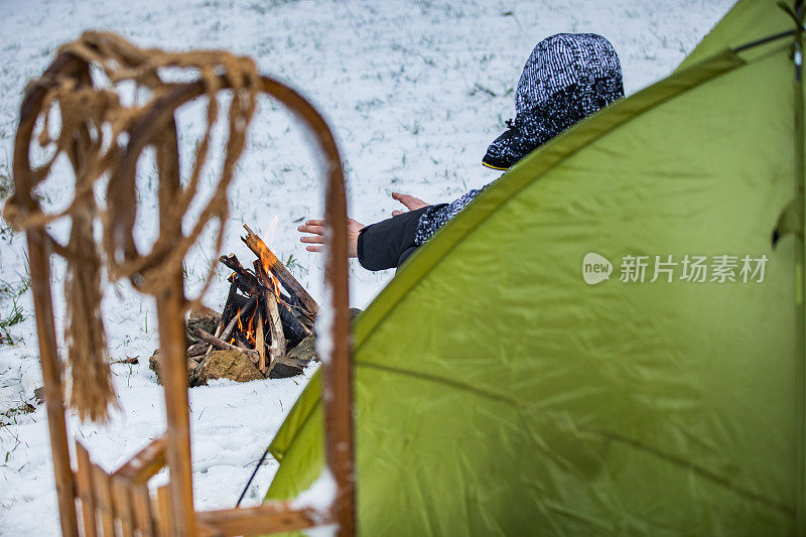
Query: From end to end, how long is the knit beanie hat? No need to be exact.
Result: It's 0.4 meters long.
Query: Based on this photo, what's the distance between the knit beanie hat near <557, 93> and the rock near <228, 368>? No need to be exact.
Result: Somewhere around 1.1 meters.
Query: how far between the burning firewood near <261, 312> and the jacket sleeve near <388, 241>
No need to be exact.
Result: Estimated: 0.6 meters.
